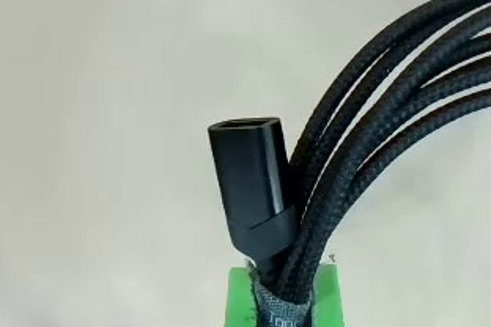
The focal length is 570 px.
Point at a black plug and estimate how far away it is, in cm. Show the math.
Pixel: (249, 183)
Edges: (242, 119), (272, 267)
Apparent size = sqrt((272 - 242)^2 + (267 - 119)^2) = 151 px
Real size ≈ 3.6 cm
Distance from the camera = focal length * real size / apparent size = 570 * 3.6 / 151 = 13.6 cm
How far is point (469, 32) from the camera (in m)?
0.12
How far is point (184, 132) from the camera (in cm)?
29.3
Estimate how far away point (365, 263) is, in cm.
31.1
